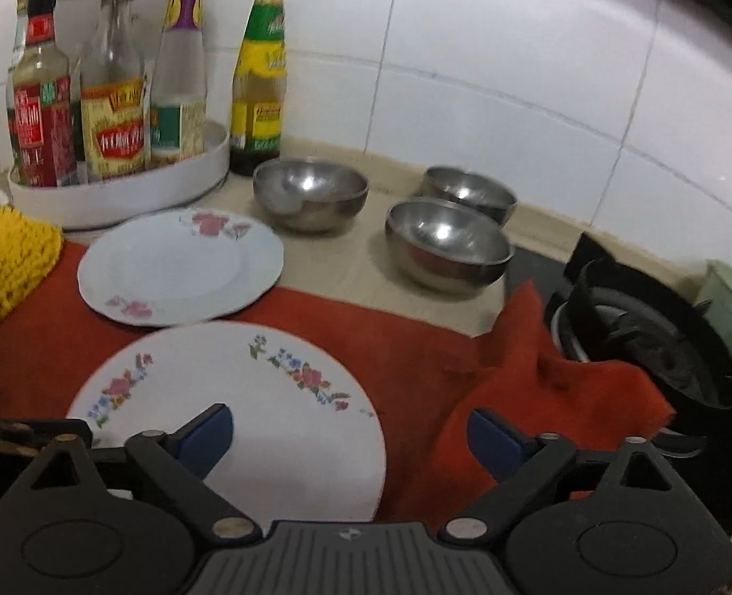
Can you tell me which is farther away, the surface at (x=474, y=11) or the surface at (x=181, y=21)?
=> I'd go with the surface at (x=474, y=11).
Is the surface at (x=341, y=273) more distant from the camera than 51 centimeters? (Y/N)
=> N
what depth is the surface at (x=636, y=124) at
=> Somewhere near 38.8 centimeters.
